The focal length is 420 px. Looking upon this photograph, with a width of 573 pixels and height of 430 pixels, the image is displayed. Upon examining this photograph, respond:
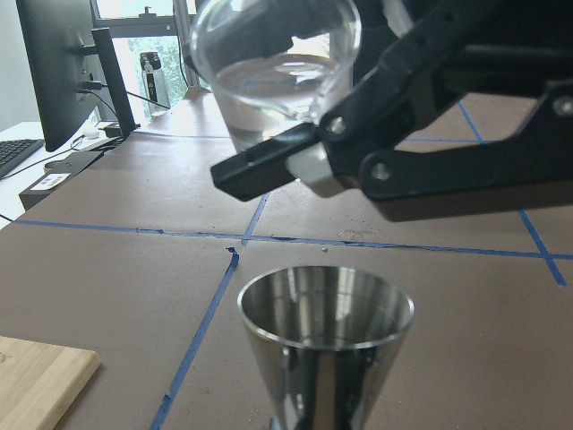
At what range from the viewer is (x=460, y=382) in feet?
1.25

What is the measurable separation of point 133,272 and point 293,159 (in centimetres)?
47.0

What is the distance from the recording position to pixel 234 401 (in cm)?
37.8

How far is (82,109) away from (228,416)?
890 mm

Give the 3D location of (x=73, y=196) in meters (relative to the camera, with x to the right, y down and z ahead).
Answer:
(-0.385, -0.037, 0.753)

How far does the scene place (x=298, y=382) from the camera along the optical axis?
0.490ft

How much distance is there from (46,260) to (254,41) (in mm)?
567

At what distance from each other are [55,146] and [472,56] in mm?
922

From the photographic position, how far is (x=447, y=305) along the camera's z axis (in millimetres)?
468

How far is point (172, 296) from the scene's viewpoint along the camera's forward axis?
1.657 feet

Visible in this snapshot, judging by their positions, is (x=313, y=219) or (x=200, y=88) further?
(x=200, y=88)

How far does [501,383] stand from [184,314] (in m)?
0.33

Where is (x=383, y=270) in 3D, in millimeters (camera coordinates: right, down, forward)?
(122, 67, 524)

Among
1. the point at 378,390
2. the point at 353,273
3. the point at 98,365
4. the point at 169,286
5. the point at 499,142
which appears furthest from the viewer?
the point at 169,286

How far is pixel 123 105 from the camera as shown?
1.06m

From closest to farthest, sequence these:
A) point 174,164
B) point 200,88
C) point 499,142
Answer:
point 499,142 < point 174,164 < point 200,88

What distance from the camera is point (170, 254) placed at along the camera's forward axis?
0.58 metres

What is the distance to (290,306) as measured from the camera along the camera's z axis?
18.9 centimetres

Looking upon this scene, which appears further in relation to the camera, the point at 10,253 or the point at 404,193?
the point at 10,253

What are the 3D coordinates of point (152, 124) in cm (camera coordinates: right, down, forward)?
(-34.8, -24.0, 108.0)

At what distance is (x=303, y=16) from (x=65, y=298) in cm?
49.7

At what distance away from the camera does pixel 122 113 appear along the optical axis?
1073 millimetres

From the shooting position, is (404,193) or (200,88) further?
(200,88)
